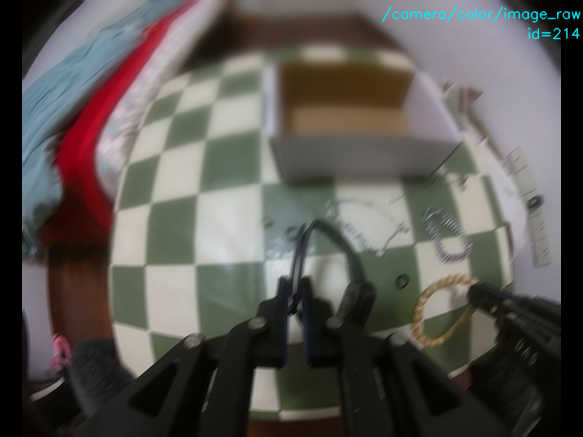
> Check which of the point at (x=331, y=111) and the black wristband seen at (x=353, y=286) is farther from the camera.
the point at (x=331, y=111)
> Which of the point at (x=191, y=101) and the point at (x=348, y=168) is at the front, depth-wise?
the point at (x=348, y=168)
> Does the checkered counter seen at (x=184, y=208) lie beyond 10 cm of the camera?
yes
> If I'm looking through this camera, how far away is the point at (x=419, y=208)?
roughly 19.6 cm
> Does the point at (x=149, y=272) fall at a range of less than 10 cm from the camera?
no
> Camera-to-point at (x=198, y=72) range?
roughly 29.6 cm
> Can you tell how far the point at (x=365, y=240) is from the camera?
roughly 19.2 cm
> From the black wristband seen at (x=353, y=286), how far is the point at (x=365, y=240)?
roughly 8.1 cm
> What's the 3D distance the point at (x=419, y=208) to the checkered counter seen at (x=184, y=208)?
roughly 26.6 cm
